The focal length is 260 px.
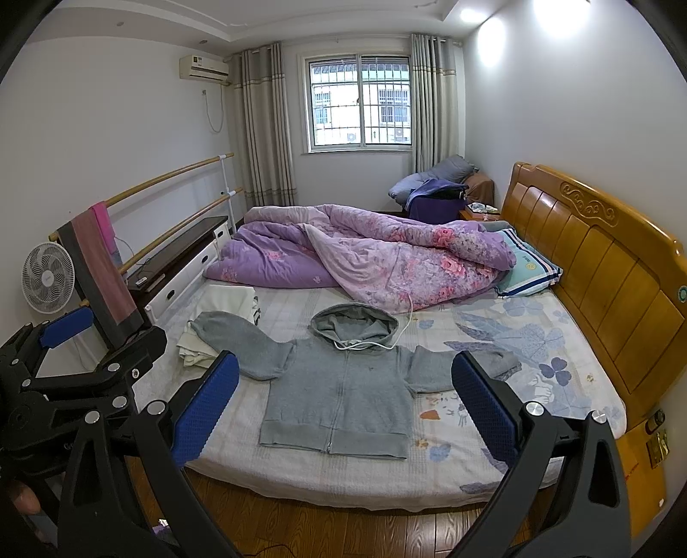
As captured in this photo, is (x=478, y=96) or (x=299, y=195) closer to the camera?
(x=478, y=96)

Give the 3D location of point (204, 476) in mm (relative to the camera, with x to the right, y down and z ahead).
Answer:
(-487, 693, 638)

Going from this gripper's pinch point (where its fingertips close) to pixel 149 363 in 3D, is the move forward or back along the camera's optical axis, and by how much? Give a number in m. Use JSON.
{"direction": "back", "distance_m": 0.023}

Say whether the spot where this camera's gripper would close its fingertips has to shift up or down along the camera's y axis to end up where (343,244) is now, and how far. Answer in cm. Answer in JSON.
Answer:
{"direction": "up", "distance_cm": 21.4}

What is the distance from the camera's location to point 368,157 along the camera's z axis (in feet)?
10.428

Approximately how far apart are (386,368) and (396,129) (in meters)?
3.231

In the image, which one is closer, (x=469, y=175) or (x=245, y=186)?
(x=469, y=175)

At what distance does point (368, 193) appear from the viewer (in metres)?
3.377

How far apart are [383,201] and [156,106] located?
2.973m

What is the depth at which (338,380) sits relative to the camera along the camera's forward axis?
821 mm

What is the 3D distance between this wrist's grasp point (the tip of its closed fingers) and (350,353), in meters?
0.822

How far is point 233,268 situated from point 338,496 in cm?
118.3

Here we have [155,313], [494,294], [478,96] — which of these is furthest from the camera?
[478,96]

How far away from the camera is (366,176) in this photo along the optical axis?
10.785 ft

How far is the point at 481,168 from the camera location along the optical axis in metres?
2.448

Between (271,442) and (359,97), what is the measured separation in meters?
3.651

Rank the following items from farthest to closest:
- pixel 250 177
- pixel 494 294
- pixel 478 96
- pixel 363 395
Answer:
1. pixel 250 177
2. pixel 478 96
3. pixel 494 294
4. pixel 363 395

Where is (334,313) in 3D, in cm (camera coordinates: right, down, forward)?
(-3.2, 13.5, 106.1)

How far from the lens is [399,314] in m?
1.083

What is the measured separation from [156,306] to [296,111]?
2.871m

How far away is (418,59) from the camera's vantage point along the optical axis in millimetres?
2271

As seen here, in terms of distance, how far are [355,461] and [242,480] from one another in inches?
13.89

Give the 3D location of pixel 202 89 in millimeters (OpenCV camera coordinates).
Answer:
(-1701, -2310, 2258)

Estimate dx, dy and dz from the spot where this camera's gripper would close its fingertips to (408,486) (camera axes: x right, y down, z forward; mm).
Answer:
(165, 484, 370)

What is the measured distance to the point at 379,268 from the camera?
1.215m

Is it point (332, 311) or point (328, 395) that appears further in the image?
point (332, 311)

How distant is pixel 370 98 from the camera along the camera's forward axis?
288.6cm
